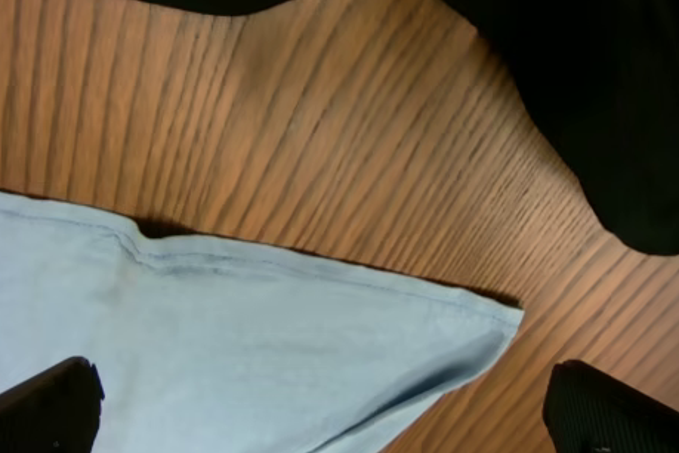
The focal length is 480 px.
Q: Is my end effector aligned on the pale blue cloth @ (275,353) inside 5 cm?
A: no
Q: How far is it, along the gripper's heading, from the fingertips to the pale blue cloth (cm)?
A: 12.5 cm
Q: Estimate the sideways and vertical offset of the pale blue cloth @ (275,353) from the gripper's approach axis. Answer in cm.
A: left by 2.5 cm and down by 10.2 cm
